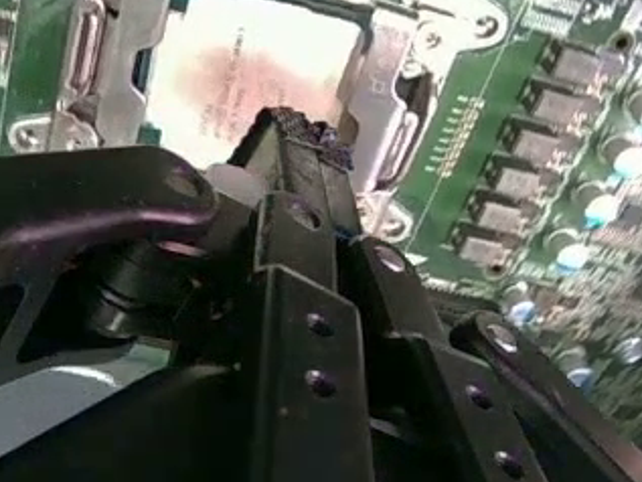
Input: checking depth order, the spot at <450, 191> or the spot at <323, 37> nearer the camera?
Options: the spot at <323, 37> | the spot at <450, 191>
Output: the spot at <323, 37>
Input: How far is the spot at <331, 130> from the spot at <450, 191>?
Options: 36 mm | 23 mm | 91 mm | 57 mm
Output: 57 mm
Input: Give me the range from the camera to the spot at <179, 308>.
Options: 53 mm | 231 mm | 111 mm | 26 mm
Output: 111 mm
Input: Let me know the depth of the spot at <165, 266>.
Options: 202 mm | 56 mm | 383 mm | 106 mm
Output: 106 mm
Input: Estimate depth: the spot at <258, 274>.
Options: 100 mm | 153 mm | 65 mm
Output: 100 mm
